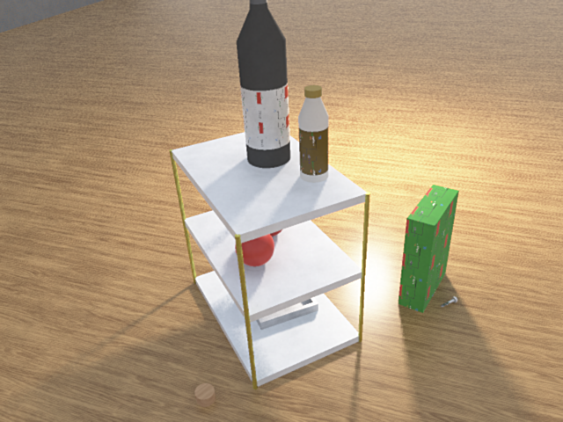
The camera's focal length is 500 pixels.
1. Please report the distance between the lens and the bottle at pixel 264,88.
A: 35.1 inches B: 76.4 inches
A: 35.1 inches
2. Tell me the distance between the cylinder at pixel 205,395 and the bottle at pixel 264,88.
A: 37.0 inches B: 22.9 inches
B: 22.9 inches
3. Can you tell how far the cylinder at pixel 205,395 is from the camera?
A: 121.7 inches B: 67.7 inches C: 37.6 inches
C: 37.6 inches
4. Does the camera see point 281,72 at a greater distance than point 521,198?
A: Yes B: No
B: No
5. What distance is the box at pixel 427,246 from the camera at?
A: 98.8 inches B: 41.1 inches C: 63.7 inches
B: 41.1 inches
